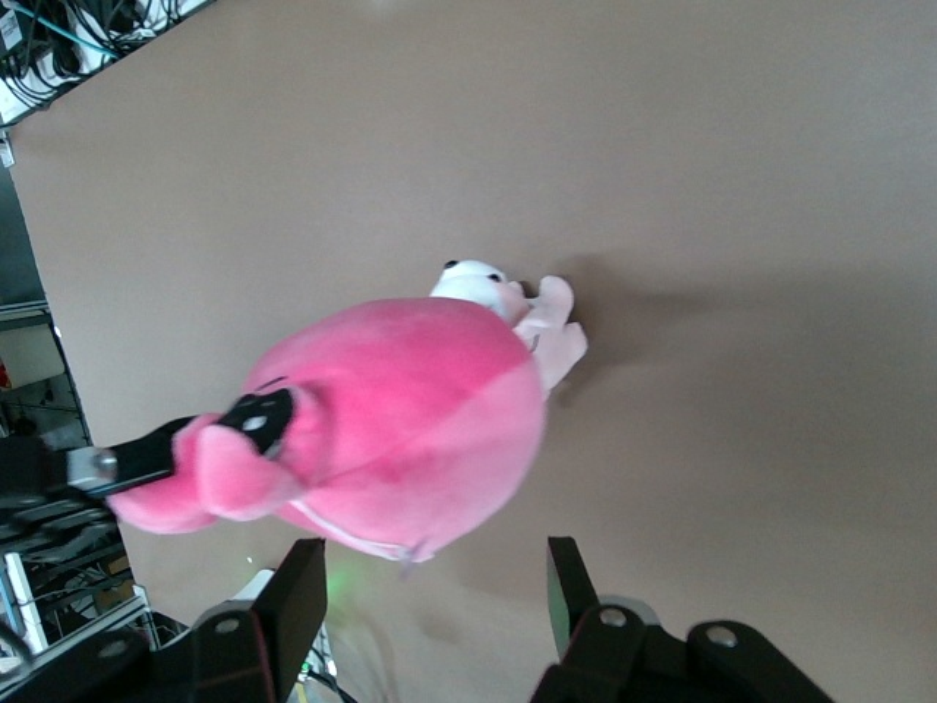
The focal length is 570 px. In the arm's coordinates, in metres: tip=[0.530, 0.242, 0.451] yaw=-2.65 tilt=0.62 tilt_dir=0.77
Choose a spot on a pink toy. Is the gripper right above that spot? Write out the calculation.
Pink toy: pixel (385, 428)
Where the gripper would land: (731, 304)
Error right in the picture ≈ -0.076 m
Error up in the picture ≈ 0.001 m
Picture right, in the arm's axes = (cos(yaw), sin(yaw)) = (cos(-2.65), sin(-2.65)) = (-0.882, -0.472)
Picture up, in the arm's axes = (-sin(yaw), cos(yaw)) = (0.472, -0.882)
Move = error right · picture right + error up · picture up = -0.076 · (-0.882, -0.472) + 0.001 · (0.472, -0.882) = (0.068, 0.035) m
Target = tip + move = (0.530, 0.242) + (0.068, 0.035) = (0.598, 0.277) m
Distance to move = √(0.068² + 0.035²) = 0.076 m
Lined up (within 0.02 m)? 0.076 ≥ 0.02, so no
